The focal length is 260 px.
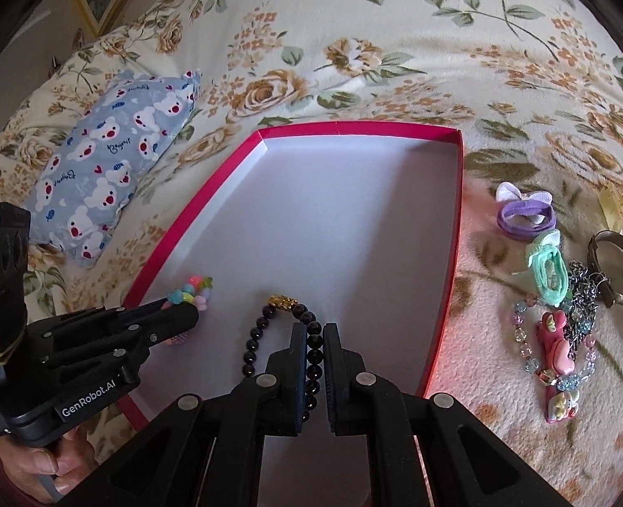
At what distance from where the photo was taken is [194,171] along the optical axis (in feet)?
1.227

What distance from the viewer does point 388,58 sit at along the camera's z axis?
0.329m

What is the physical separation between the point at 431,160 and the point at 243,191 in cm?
17.7

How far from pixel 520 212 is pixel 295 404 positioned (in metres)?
0.174

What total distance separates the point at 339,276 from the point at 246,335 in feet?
0.225

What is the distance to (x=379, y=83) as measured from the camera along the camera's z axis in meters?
0.338

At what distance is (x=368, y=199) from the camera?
0.183 meters

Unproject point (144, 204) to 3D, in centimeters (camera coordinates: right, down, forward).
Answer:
(-31.7, -9.6, 40.2)

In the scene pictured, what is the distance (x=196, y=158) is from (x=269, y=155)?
0.234 metres

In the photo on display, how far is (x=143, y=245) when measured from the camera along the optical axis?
1.029ft

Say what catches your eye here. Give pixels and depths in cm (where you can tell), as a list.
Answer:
- pink-rimmed box (451, 270): 11.1 cm
- floral bedspread (389, 42)
- gold charm (282, 302): 14.8 cm
- dark bead bracelet (282, 332)
- watch (613, 266)
- purple hair tie (522, 220)

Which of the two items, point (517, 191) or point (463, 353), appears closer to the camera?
point (463, 353)

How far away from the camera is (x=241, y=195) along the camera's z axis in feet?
0.779

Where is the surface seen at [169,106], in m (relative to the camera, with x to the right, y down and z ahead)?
(-0.352, -0.369, 0.483)

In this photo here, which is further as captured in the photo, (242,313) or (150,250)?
(150,250)

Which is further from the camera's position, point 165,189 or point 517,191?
point 165,189

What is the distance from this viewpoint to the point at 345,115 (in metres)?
0.313

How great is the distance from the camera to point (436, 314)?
0.114 m
